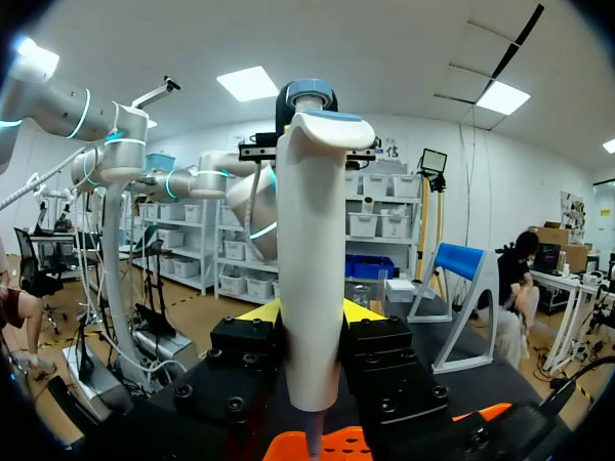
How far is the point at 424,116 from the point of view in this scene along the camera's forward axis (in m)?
2.350

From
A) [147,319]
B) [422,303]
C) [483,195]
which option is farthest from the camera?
[483,195]

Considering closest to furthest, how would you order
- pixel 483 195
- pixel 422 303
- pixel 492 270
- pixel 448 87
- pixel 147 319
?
pixel 492 270 < pixel 422 303 < pixel 147 319 < pixel 448 87 < pixel 483 195

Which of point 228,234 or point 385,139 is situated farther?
point 228,234

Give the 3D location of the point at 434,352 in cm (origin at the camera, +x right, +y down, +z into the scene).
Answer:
(31.0, 30.8, 40.5)

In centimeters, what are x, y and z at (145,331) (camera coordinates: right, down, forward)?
(-98.8, 62.4, 93.1)

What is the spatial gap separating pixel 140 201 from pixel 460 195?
5.158 meters

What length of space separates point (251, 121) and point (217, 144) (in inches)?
27.33

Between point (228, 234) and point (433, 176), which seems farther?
point (228, 234)

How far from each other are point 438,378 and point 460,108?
296.4 cm

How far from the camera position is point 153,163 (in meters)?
2.781

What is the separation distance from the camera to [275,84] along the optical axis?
2.080 meters

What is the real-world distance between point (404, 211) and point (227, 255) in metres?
2.142

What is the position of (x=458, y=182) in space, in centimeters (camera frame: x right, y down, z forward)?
(201.0, -61.6, 231.9)

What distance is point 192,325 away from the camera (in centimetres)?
178.5

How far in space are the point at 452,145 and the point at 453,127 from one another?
12.10 inches

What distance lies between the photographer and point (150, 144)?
3.677 m

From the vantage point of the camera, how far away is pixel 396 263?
2.558 m

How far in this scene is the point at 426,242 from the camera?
241.7cm

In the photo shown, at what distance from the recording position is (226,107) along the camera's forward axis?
8.493 ft

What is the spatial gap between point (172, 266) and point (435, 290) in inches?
147.65

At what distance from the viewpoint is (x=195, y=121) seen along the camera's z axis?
2.956 m

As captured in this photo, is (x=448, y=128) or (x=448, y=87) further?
(x=448, y=128)
